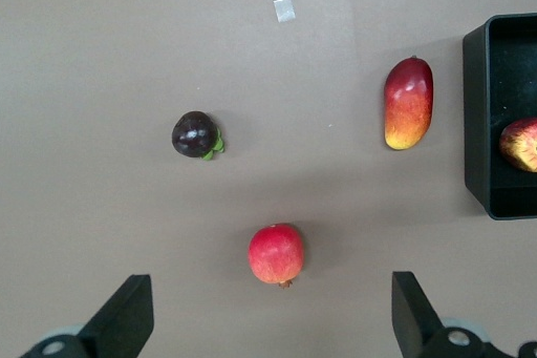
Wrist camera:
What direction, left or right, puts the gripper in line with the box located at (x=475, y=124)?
right

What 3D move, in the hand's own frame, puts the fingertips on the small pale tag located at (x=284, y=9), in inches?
left by 0.4 inches, up by 7.4 inches and forward by 16.1 inches

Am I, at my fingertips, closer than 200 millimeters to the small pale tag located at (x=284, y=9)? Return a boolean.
false

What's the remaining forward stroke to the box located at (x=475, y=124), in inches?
14.0 inches

